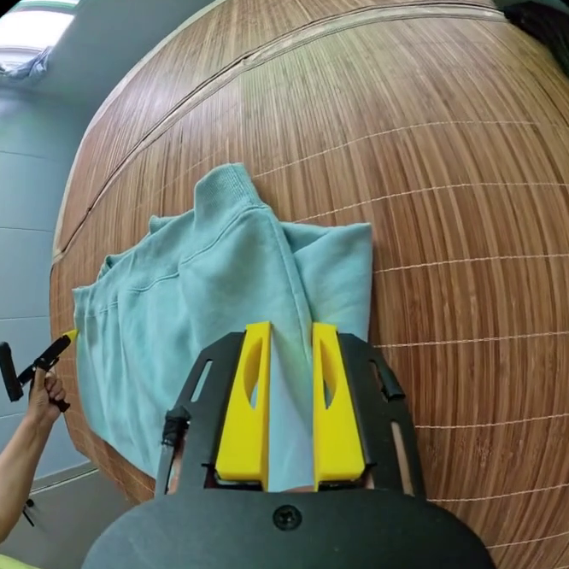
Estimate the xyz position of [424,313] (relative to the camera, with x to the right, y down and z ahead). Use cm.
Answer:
(9.7, 1.6, 14.8)

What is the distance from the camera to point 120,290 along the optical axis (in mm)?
306

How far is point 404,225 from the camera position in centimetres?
16.2

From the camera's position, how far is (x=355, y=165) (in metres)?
0.185

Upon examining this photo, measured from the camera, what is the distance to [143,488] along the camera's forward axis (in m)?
0.312

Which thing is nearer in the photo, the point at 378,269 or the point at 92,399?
the point at 378,269

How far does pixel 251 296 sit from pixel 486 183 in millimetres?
204

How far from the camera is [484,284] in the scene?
129 mm

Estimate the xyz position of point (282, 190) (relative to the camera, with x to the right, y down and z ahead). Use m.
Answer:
(-0.002, -0.087, 0.216)

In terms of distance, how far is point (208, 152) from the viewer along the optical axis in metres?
0.277

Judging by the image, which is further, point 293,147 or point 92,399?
point 92,399

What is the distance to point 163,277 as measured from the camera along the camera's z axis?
0.869 feet

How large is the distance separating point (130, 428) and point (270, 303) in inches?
12.12

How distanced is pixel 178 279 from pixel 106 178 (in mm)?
481

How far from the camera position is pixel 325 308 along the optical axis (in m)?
0.163

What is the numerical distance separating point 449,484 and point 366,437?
15.3cm

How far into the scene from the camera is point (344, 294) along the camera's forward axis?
0.158m

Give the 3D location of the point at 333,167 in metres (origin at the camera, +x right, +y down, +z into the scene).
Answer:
(0.040, -0.102, 0.195)

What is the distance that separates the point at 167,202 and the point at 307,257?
242 mm

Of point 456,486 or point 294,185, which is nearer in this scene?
point 456,486

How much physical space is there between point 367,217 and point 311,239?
0.155 ft

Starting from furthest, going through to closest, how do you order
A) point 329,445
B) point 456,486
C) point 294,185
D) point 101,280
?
point 101,280, point 294,185, point 456,486, point 329,445

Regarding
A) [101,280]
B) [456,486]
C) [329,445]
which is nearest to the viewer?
[329,445]
